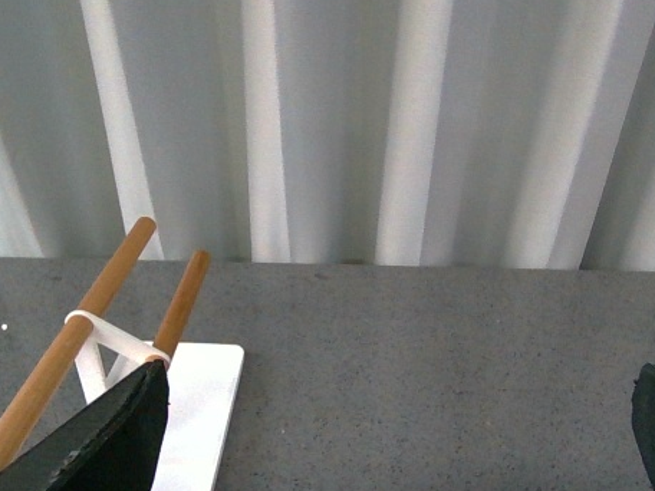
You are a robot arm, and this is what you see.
How far is the surface at (507, 394) from where the picture was taken, in inches? Digits only.
19.2
Give me the range from the camera to the surface at (79, 128). Report lengths in inches. Digits only.
24.6
is the camera less than 40 inches away from the surface at (552, 125)
Yes.
Estimate how far from the lens the surface at (28, 112) is. Report lengths in inches. Digits only.
23.6
depth check: the surface at (379, 19) vs the surface at (496, 226), which is farther
surface at (496, 226)
depth of the surface at (117, 231)
Report lengths in inches. Digits only.
27.3
Kindly provide the distance between the surface at (379, 19) and the surface at (79, 128). Report lengths in inches. Digits only.
13.3
